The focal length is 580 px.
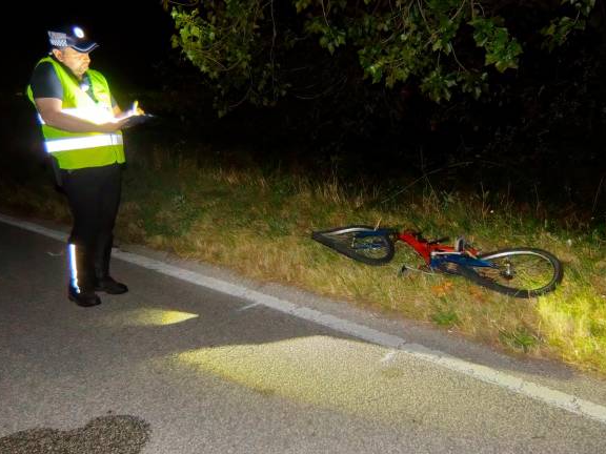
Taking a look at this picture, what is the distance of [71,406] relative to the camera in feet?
10.0

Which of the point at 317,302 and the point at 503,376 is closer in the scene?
the point at 503,376

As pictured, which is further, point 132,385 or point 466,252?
point 466,252

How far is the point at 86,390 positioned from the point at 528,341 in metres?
2.62

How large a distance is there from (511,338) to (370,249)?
6.38 feet

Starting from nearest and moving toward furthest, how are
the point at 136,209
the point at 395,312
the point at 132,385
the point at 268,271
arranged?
the point at 132,385 → the point at 395,312 → the point at 268,271 → the point at 136,209

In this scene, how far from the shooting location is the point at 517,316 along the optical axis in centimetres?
392

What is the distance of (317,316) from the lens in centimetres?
418

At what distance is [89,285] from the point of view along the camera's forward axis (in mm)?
4539

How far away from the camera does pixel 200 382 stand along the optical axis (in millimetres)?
3277

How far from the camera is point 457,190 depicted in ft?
25.6

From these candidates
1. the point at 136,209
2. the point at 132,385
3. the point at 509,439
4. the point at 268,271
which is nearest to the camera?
the point at 509,439

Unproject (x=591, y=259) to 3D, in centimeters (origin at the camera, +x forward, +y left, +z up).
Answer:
(488, -246, -27)

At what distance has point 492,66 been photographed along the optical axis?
930 centimetres

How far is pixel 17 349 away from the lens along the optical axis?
372 cm

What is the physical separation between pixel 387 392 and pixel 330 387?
0.31 m

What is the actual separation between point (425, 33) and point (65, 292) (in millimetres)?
3766

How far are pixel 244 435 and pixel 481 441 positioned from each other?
3.66 ft

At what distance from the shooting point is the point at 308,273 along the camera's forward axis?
15.9 ft

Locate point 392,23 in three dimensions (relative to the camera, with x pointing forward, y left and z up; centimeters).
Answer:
(542, -85, 191)

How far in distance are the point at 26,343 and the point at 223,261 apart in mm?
1978

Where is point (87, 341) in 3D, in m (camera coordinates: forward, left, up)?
(3.82, 1.41, -0.75)

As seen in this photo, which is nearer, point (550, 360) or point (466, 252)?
point (550, 360)
